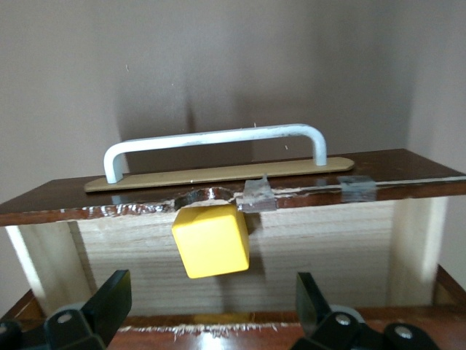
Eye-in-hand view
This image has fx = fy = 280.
| the small yellow cube at (212, 239) ahead of fingertips along the tool axis (cm) | 4.6 |
| lateral gap from the fingertips to the small yellow cube at (212, 239) (cm; positive means left) | +0.5 |
| the small yellow cube at (212, 239) offset above or below gripper aim (wrist camera) (cm; positive means down) | -0.8 |
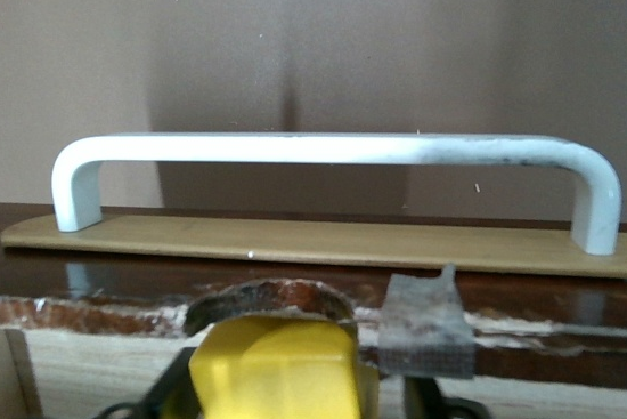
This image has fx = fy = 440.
| lateral gap from the fingertips to the yellow block at (282, 400) (cm; use signs: + is left) | +0.5 |
| the handle at (333, 150) offset above or below gripper aim (wrist camera) (cm; use signs: + is down) | -8.0 |
